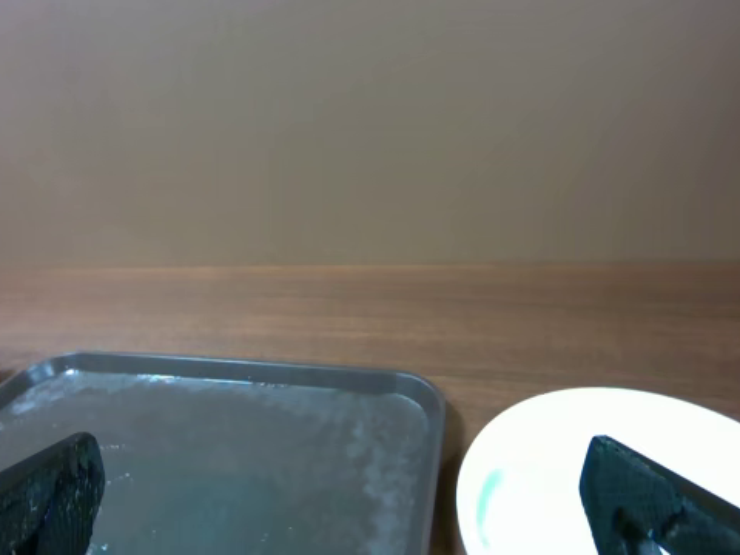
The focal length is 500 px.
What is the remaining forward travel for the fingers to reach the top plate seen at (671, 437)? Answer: 6.6 inches
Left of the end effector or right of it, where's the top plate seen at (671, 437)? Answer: Right
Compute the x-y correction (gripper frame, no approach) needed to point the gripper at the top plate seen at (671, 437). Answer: Right: 8.0 inches; down: 5.8 inches
